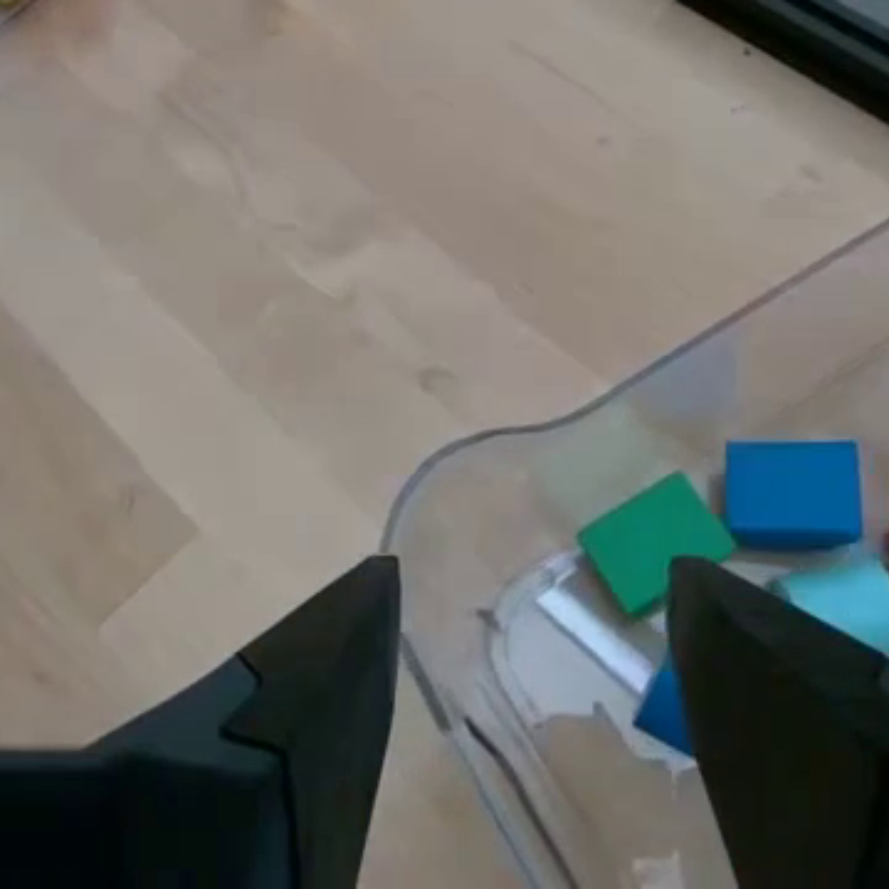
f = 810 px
A grasp on the blue cube at pixel column 791, row 480 requires a jaw opening of about 40 millimeters.
The distance from the camera to the blue cube at pixel column 791, row 480 is 242 millimeters.
